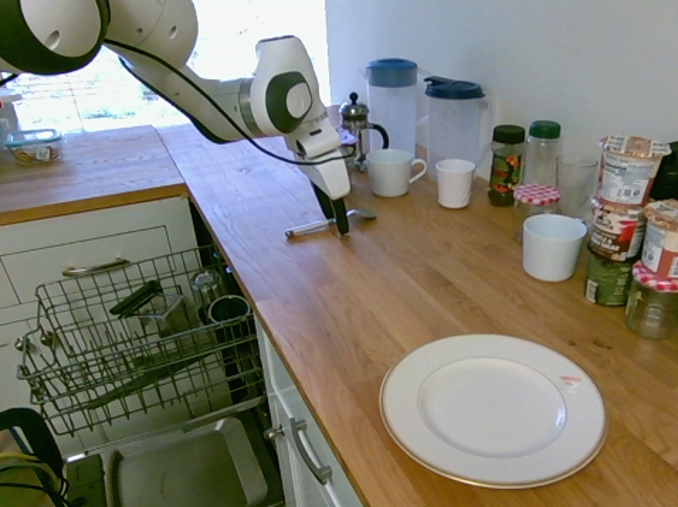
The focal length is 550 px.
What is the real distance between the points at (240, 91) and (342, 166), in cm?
19.5
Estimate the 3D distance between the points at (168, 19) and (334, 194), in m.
0.382
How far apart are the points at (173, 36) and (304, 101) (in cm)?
25.6
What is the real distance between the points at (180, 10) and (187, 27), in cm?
1.9
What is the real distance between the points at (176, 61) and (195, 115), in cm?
19.0
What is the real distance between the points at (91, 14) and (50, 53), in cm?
4.9
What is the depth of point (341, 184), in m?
0.939
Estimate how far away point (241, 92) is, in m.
0.822
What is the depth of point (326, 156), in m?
0.920
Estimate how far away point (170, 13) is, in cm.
61.0
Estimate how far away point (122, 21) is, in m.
0.578
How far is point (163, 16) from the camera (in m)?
0.604
